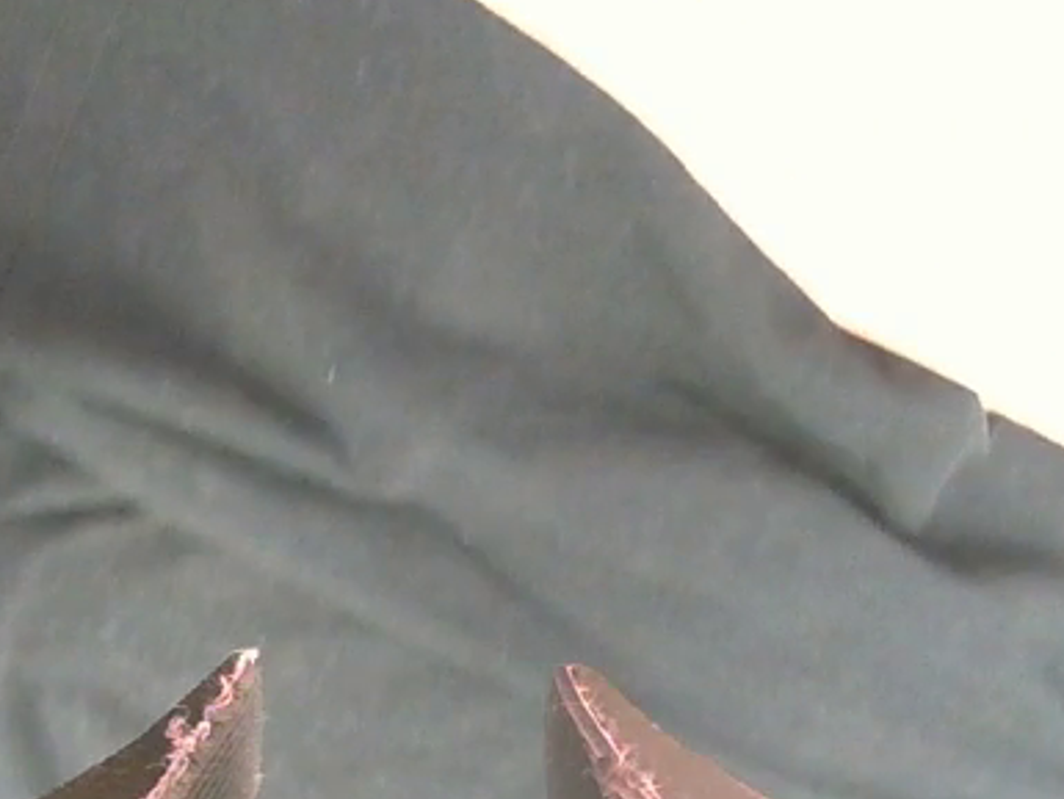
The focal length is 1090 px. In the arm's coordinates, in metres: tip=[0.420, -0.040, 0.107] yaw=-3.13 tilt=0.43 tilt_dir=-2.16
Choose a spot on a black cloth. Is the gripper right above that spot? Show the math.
Black cloth: pixel (255, 305)
Spot straight below the gripper: (301, 415)
Offset right in the image ≈ -0.008 m
Offset up in the image ≈ 0.025 m
Image right, in the arm's axes = (cos(yaw), sin(yaw)) = (cos(-3.13), sin(-3.13)) = (-1.000, -0.012)
Image up, in the arm's axes = (-sin(yaw), cos(yaw)) = (0.012, -1.000)
Move = offset right × image right + offset up × image up = -0.008 × (-1.000, -0.012) + 0.025 × (0.012, -1.000) = (0.008, -0.025) m
Goal = tip + move = (0.420, -0.040) + (0.008, -0.025) = (0.428, -0.065) m
Length of the move = √(0.008² + (-0.025)²) = 0.026 m
Lined up (within 0.02 m)? 0.026 ≥ 0.02, so no
